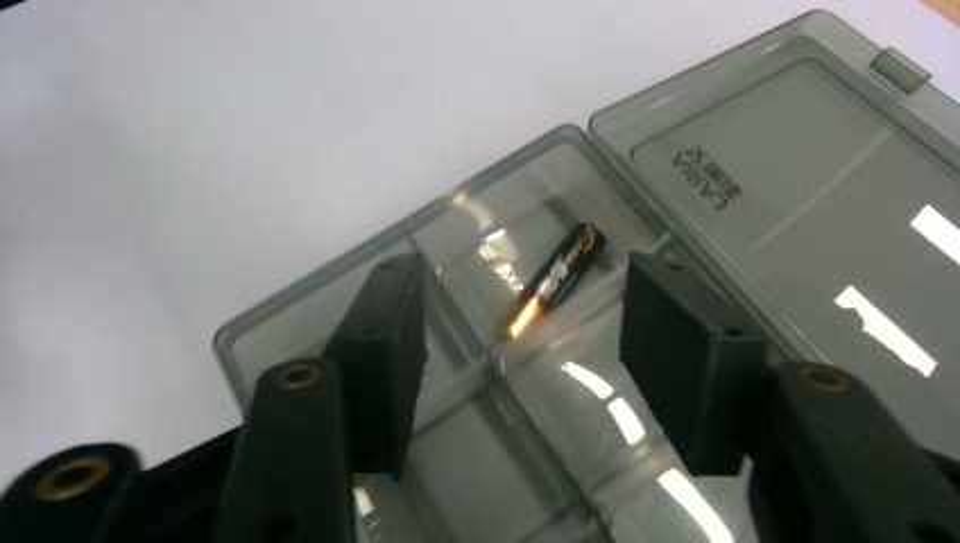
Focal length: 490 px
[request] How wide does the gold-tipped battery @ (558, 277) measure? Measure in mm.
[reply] 13
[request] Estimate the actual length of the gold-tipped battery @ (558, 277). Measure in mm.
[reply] 50
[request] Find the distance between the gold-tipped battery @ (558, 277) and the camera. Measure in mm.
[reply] 175
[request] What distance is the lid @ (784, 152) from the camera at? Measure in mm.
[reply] 194
